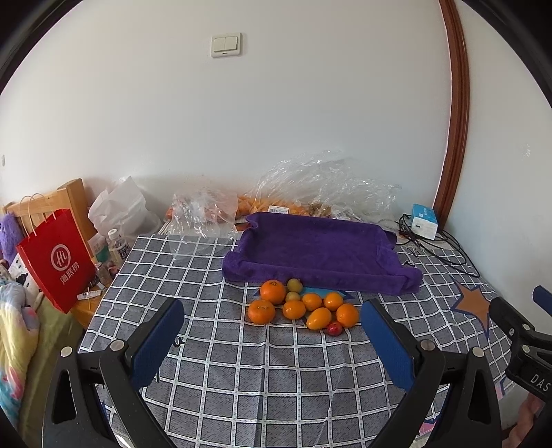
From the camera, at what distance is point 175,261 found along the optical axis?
1.389 ft

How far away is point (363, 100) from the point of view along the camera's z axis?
1.625 feet

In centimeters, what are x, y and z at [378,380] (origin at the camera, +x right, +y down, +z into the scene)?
(14.9, 19.8, 22.1)

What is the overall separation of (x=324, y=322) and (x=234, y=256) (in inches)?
7.69

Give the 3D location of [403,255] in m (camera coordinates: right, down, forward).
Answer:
(0.326, 0.039, 0.459)

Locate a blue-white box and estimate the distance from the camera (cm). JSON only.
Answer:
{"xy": [424, 226], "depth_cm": 53.3}

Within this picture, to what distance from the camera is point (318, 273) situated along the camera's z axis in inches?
14.49

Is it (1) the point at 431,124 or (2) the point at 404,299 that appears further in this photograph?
(1) the point at 431,124

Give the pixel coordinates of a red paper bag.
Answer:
[57,258]

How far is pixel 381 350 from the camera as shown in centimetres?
8.1

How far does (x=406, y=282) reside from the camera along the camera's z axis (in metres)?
0.35

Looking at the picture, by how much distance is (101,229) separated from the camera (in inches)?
19.87

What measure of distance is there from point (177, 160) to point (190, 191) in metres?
0.17

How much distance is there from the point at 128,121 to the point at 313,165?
0.64m

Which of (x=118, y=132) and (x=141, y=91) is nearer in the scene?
(x=141, y=91)

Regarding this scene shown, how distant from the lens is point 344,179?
593 millimetres

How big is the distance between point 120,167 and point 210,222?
476 mm

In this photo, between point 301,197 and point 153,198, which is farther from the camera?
point 153,198

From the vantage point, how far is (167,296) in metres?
0.34

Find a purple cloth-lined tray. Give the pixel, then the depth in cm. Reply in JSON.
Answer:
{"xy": [321, 248], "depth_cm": 47.6}
